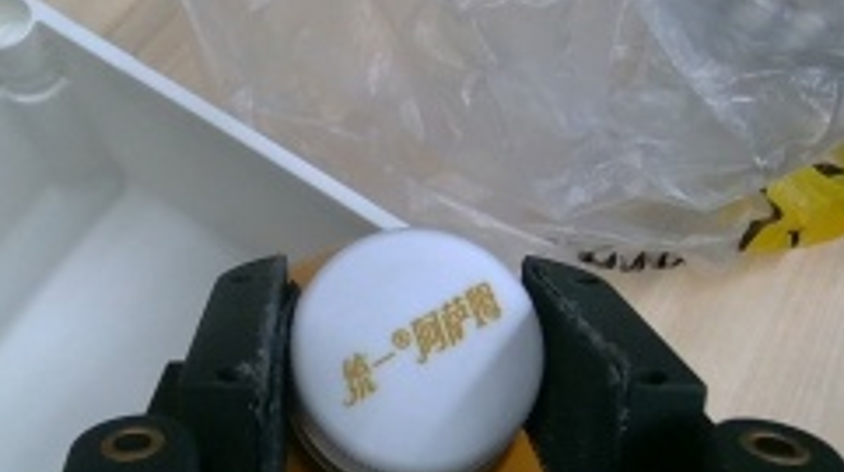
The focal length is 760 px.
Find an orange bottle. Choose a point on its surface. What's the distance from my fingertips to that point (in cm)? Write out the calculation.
Where the fingertips would meet: at (404, 323), depth ≈ 11.4 cm
Orange bottle: at (414, 361), depth ≈ 9.1 cm
Ahead = object depth - fingertip depth = 9.1 - 11.4 = -2.3 cm
Right of the fingertips ≈ -0.1 cm
Down from the fingertips ≈ 0.3 cm
Distance = √(ahead² + right² + down²) = √((-2.3)² + (-0.1)² + 0.3²) = 2.3 cm
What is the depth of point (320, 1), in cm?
20.8
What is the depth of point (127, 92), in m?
0.205
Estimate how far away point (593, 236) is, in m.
0.222
